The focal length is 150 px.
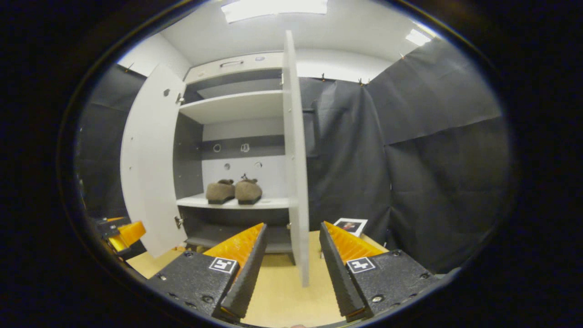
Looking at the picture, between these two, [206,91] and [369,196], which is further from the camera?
[369,196]

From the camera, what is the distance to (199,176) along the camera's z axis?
67.5 centimetres

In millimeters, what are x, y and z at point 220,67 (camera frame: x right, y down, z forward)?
(-338, -536, 462)

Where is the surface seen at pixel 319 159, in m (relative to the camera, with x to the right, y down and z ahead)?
(0.202, -0.067, 1.035)

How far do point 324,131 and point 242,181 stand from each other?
2.616ft

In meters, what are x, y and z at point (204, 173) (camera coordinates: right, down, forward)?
(-0.490, 0.038, 0.716)

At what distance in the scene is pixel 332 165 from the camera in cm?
103.4

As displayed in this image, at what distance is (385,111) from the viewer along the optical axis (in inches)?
36.17

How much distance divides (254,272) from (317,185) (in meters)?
0.982

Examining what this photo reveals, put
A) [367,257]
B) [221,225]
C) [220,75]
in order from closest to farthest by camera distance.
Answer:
[367,257], [220,75], [221,225]

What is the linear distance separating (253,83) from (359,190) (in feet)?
3.502

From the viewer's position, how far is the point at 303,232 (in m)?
0.217

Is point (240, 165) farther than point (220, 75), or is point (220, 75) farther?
point (240, 165)

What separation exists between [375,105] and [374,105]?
18 millimetres

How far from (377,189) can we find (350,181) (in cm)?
25.1

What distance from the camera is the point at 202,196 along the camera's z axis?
1.912ft

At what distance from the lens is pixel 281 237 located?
552 millimetres

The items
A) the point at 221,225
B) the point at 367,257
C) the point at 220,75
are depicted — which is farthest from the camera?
the point at 221,225

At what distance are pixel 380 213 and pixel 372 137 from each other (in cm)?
71.0

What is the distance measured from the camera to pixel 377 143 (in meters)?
1.012

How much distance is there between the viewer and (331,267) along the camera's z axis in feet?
0.265

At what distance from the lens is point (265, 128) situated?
738 mm

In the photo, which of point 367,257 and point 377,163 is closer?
point 367,257
